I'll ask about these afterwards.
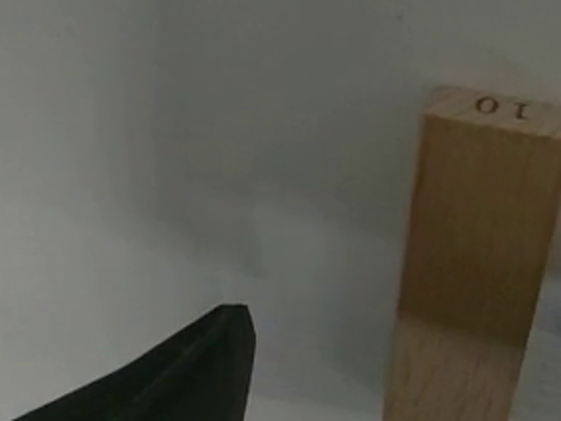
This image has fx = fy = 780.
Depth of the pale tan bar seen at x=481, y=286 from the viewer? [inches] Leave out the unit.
5
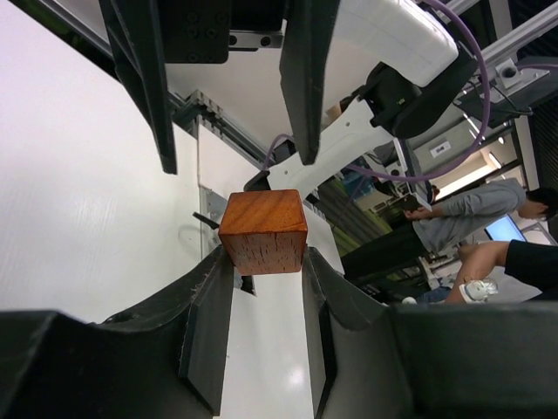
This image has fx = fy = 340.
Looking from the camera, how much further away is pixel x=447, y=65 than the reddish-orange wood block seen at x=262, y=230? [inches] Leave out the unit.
10
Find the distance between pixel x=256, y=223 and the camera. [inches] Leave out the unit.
5
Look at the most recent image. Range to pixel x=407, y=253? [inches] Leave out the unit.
108
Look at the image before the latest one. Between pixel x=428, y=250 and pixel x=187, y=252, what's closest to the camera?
pixel x=428, y=250
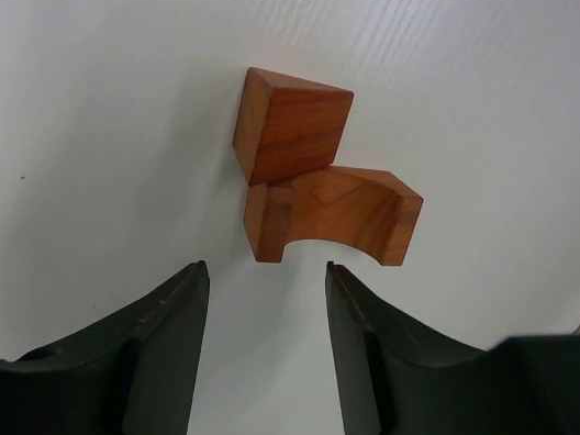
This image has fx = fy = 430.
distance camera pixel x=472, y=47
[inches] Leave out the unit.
7
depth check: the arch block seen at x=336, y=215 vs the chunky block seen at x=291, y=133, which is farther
arch block
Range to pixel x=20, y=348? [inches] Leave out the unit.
7
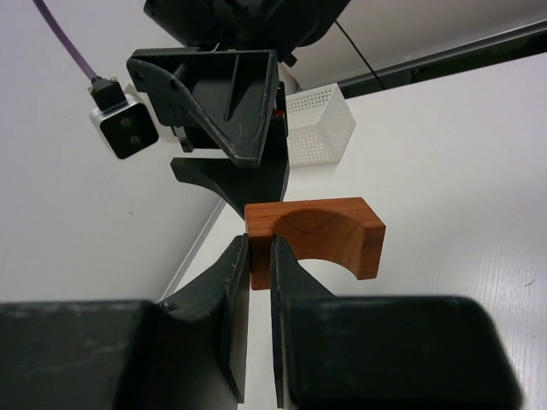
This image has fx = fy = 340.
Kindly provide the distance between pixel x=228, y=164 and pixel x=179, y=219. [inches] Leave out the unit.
21
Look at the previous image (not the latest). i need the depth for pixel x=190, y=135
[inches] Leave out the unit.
6
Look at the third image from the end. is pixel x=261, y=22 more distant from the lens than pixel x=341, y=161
no
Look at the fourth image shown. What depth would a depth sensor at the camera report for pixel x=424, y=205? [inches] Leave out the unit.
19
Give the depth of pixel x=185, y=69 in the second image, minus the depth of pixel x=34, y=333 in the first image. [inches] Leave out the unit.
26
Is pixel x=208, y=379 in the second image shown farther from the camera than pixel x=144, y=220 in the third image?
no
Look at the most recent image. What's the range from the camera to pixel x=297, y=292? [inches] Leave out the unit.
3
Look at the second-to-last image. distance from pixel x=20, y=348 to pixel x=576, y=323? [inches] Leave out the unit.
12
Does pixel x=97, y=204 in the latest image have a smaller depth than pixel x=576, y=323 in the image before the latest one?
no
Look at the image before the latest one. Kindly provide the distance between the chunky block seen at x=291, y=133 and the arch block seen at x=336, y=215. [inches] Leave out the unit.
2
